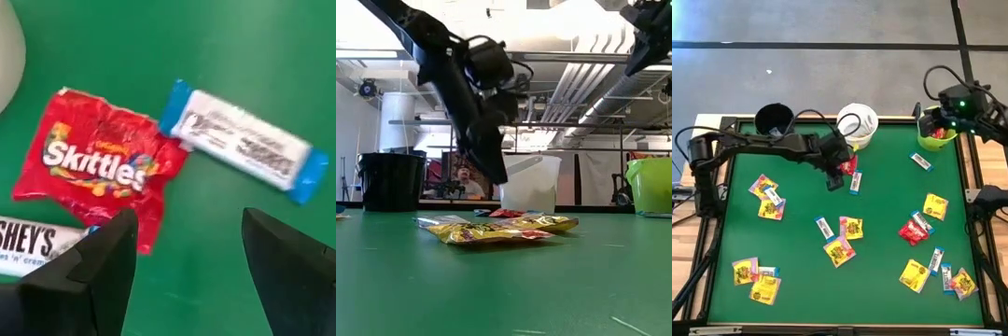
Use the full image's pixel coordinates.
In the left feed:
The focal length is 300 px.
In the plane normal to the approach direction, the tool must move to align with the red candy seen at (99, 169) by 0.046 m to the left and 0.001 m up.
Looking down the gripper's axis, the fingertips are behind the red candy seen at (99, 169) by 0.054 m.
